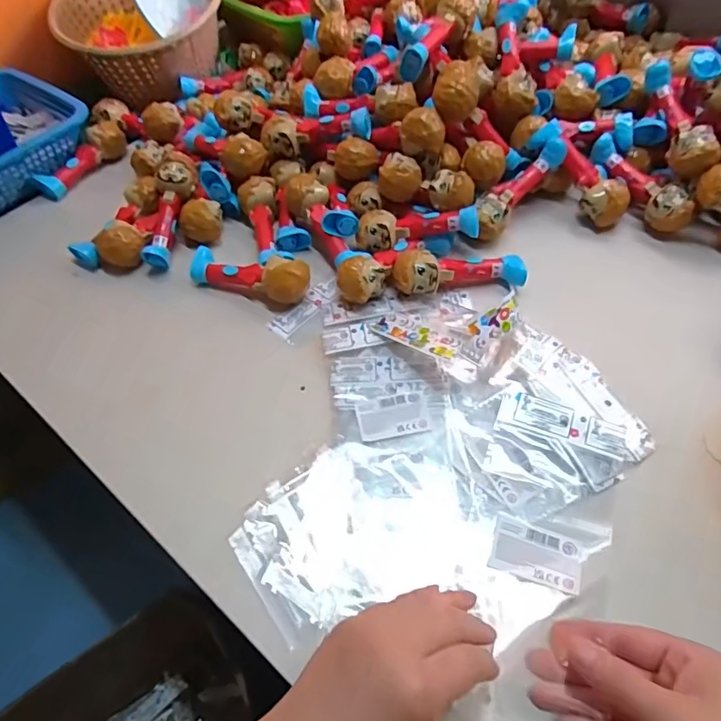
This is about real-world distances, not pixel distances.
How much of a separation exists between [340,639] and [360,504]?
0.12 m

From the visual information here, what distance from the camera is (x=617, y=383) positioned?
527 mm

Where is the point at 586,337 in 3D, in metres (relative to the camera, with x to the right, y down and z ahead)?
(0.245, -0.025, 0.546)

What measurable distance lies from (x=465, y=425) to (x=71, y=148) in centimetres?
59.8

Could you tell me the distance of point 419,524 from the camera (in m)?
0.37

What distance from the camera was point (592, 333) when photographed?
21.39 inches

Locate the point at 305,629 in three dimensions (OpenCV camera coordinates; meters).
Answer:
(-0.037, 0.183, 0.343)

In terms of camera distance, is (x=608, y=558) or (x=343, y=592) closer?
(x=343, y=592)

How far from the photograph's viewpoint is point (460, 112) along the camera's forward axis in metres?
0.51

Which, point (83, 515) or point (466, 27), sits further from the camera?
point (83, 515)

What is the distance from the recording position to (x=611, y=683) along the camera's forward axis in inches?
10.87

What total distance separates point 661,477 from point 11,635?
1.63m

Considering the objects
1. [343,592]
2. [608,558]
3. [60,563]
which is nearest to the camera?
[343,592]

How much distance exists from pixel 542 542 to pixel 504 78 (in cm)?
48.0

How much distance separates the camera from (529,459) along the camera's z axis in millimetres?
395

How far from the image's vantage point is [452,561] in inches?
14.02

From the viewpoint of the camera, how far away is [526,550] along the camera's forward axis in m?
0.36

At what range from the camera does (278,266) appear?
47.6cm

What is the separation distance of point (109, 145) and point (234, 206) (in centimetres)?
21.2

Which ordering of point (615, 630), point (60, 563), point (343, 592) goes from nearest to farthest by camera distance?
point (615, 630), point (343, 592), point (60, 563)

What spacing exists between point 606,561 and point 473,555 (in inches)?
9.17

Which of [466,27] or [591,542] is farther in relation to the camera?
[466,27]

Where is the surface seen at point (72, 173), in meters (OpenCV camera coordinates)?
(-0.359, -0.233, 0.628)
